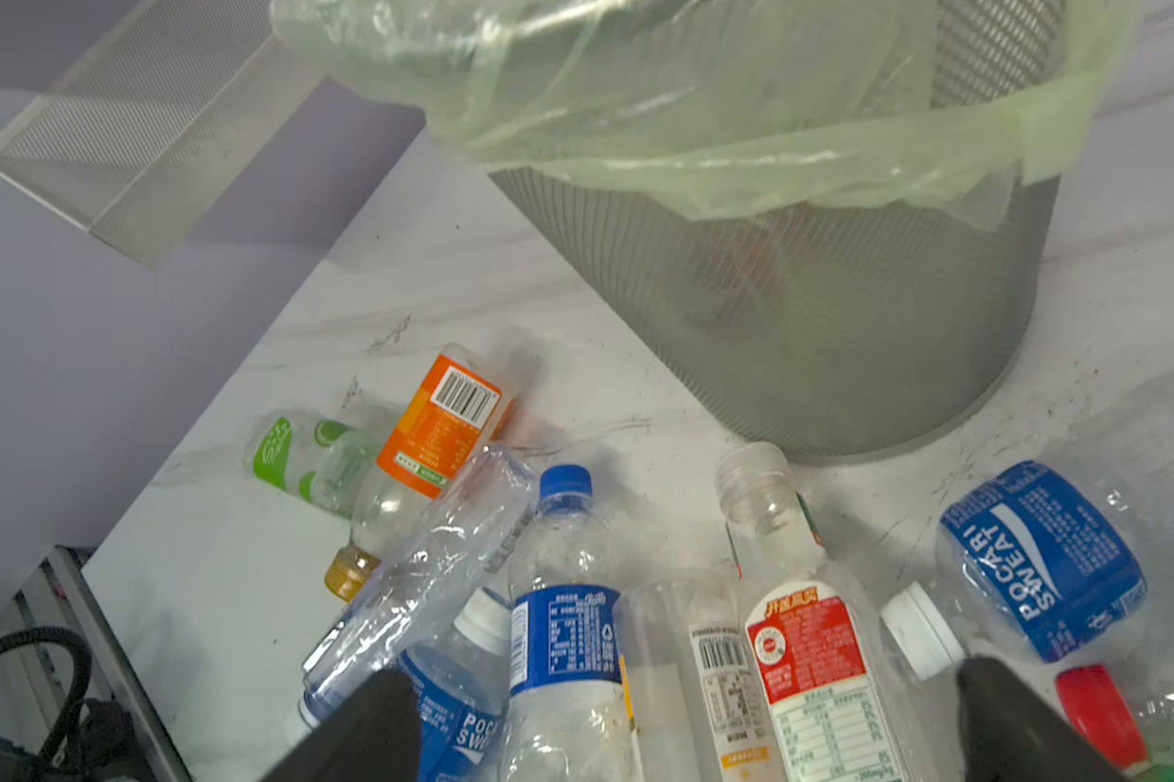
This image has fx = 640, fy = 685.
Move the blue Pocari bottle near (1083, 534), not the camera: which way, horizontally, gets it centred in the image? left
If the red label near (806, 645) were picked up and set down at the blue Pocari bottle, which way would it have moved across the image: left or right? right
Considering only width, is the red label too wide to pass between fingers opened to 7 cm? no
